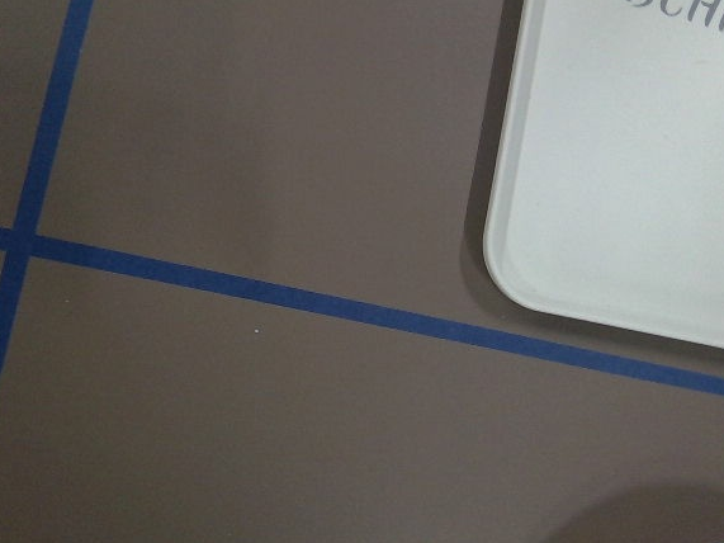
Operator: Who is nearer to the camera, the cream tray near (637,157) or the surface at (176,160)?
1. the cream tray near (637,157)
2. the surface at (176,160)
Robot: 2
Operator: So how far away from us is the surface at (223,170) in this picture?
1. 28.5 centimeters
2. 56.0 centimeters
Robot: 1
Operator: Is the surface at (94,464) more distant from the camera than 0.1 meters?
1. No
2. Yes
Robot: 2
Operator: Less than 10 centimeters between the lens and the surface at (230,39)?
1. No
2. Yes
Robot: 1
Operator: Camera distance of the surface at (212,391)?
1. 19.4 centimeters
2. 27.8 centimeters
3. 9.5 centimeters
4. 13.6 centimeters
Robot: 2
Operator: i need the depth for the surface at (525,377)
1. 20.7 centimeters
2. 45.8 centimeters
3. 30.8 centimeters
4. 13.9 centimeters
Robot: 3
